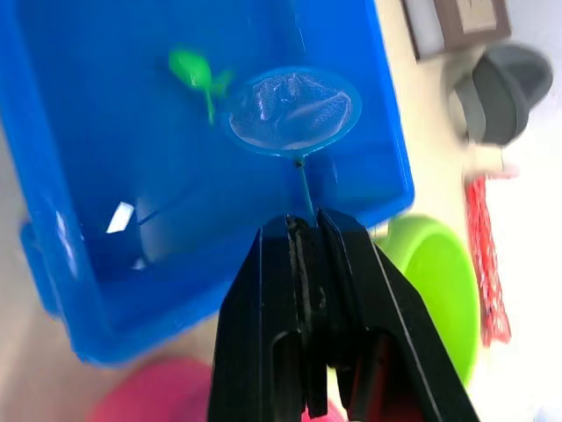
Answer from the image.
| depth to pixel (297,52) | 243 millimeters |
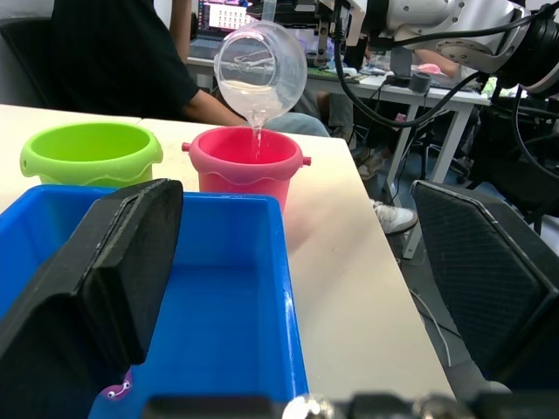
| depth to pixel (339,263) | 362 millimeters |
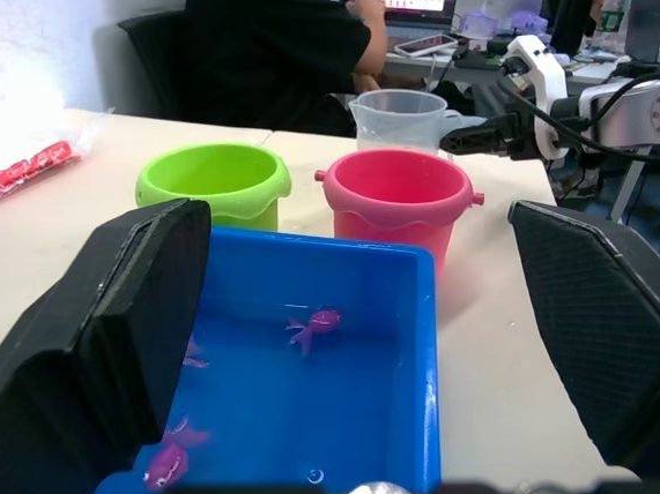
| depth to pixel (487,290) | 384 millimeters |
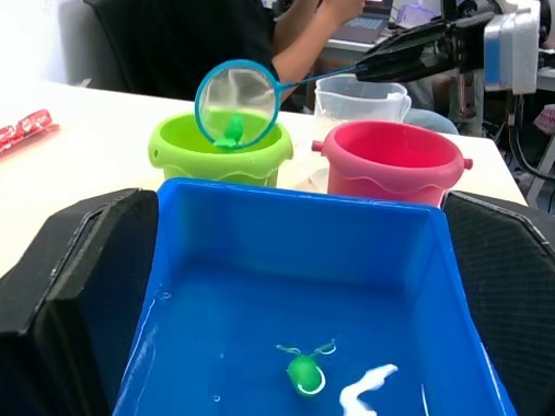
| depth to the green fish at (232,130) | 367 millimeters |
